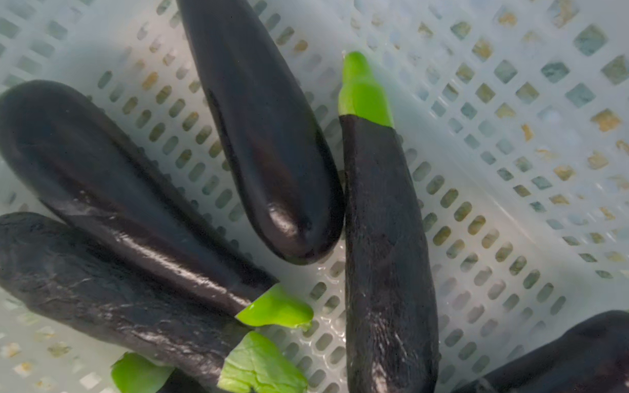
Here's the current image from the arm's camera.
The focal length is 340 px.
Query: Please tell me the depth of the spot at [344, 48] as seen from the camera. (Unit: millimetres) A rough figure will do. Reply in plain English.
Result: The depth is 173 mm.
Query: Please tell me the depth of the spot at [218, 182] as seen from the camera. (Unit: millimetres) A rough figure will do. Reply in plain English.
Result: The depth is 184 mm.
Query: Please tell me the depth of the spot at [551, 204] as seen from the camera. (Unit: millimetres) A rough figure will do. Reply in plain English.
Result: The depth is 144 mm.
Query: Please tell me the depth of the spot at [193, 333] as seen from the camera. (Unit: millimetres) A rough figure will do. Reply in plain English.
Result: The depth is 158 mm.
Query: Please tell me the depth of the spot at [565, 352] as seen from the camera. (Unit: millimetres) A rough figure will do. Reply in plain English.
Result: The depth is 122 mm.
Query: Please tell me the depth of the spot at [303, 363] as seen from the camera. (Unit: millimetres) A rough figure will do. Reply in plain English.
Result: The depth is 179 mm.
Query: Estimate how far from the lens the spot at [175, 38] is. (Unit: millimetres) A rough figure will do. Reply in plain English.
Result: Close to 188 mm.
